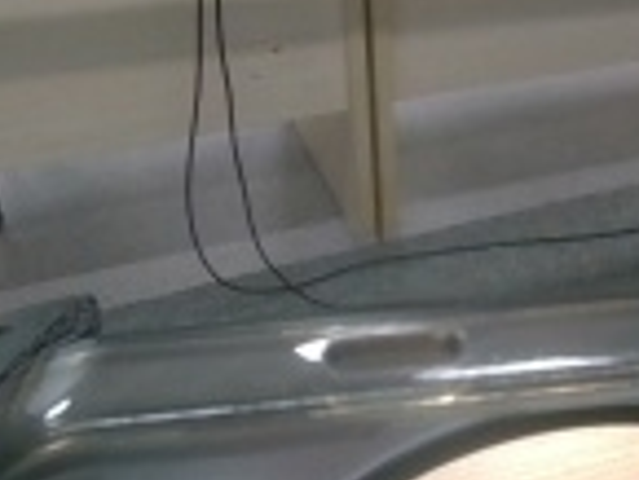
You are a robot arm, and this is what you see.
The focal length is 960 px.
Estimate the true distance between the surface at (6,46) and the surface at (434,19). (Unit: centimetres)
58.0 cm.

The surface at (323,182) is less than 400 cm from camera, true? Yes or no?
Yes.

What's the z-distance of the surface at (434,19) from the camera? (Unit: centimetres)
140.3 cm.

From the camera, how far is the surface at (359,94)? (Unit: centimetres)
142.0 cm.

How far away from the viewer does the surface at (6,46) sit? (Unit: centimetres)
123.5 cm.

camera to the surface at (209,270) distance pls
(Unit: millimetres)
1625 mm.

